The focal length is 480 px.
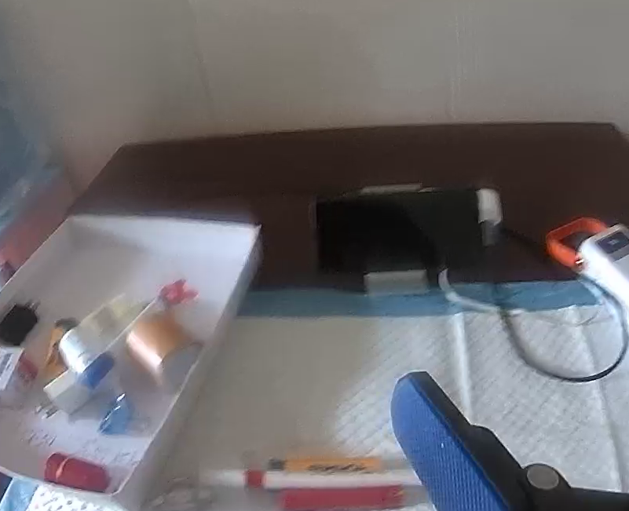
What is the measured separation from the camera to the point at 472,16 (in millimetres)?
616

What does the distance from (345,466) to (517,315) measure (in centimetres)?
20.6

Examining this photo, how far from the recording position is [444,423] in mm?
95

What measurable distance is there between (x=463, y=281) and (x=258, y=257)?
0.20m

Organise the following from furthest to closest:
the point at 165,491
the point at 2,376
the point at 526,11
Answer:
1. the point at 526,11
2. the point at 2,376
3. the point at 165,491

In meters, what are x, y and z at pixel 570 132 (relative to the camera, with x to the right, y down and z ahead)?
(0.400, -0.173, 0.647)

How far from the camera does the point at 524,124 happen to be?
673mm

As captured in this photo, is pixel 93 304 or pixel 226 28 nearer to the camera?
pixel 93 304

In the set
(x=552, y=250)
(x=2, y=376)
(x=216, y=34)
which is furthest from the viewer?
(x=216, y=34)

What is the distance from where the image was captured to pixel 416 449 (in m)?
0.10

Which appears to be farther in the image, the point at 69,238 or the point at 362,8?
the point at 362,8

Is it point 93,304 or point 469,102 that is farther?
point 469,102

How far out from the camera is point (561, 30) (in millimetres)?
604

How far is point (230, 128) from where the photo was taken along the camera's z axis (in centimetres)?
77.6

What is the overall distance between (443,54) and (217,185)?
38.6 cm

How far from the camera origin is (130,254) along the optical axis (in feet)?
1.70

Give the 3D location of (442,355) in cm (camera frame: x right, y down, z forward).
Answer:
(10.7, 8.0, 38.3)

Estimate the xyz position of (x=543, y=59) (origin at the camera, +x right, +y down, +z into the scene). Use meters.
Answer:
(0.366, -0.282, 0.639)

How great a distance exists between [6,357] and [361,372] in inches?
12.21

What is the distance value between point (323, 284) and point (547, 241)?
23.8 cm

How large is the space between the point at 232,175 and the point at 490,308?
38.6 centimetres

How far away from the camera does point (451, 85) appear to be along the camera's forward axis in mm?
688

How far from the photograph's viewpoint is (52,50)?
696mm
